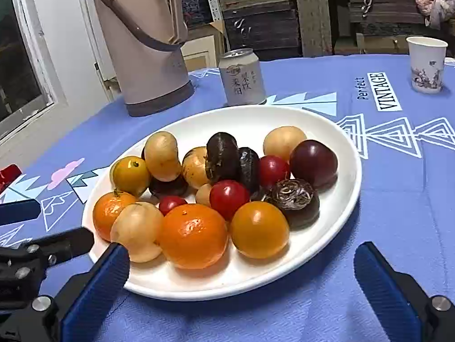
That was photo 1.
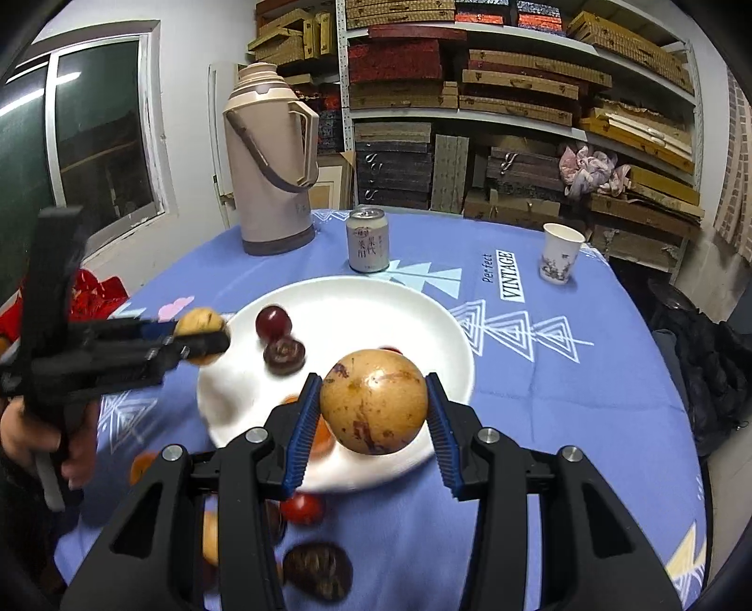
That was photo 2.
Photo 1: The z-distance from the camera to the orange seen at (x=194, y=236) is 6.6 inches.
